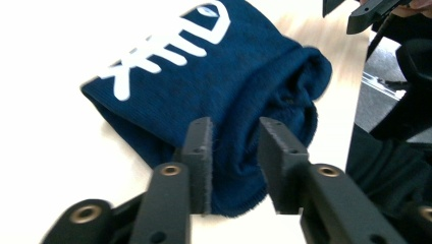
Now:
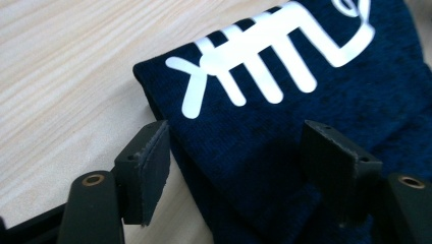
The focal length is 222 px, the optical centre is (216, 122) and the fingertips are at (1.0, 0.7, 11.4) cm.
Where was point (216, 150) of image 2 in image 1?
[149, 113]
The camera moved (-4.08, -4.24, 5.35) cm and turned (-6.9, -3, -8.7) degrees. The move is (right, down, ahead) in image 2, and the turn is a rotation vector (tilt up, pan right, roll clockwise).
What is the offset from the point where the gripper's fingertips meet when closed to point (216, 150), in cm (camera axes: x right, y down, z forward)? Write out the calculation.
In image 1: (149, 113)
Lens distortion: small
Without the rotation = (149, 113) rotated by (6.9, 3, 8.7) degrees = (165, 77)
Parallax in y = 77 - 150 = -73 px
Pixels from centre = 77 - 122 = -45 px
Depth = (focal length * move down - pixels from centre * move ahead) / parallax = (222 * (-4.24) - (-45) * 5.35) / (-73) = (-941.28 - (-240.75)) / (-73) = -700.53 / (-73) = 9.6 cm
Right of the camera = (x - centre x) * depth / focal length = (216 - 216) * 9.6 / 222 = 0.0 cm
Down from the camera = (y - centre y) * depth / focal length = (150 - 122) * 9.6 / 222 = 1.2 cm
From the fingertips = (right, down, depth) - fingertips = (0.0, 1.2, 9.6) - (1.0, 0.7, 11.4) = (-1.0, 0.5, -1.8) cm
If I closed now, would that point be between the fingertips? yes
